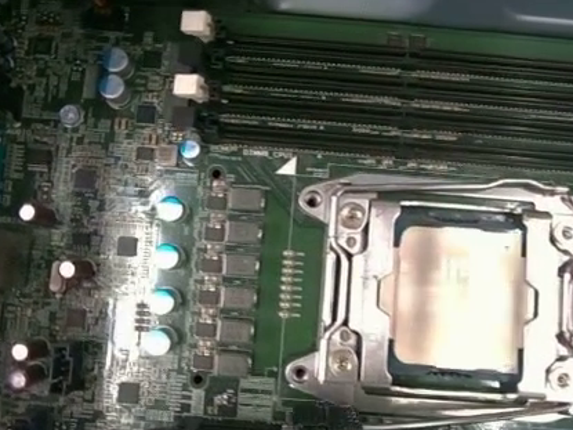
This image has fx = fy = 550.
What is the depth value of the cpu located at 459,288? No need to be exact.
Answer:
About 0.17 meters from the camera.
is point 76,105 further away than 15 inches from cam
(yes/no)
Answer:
No.
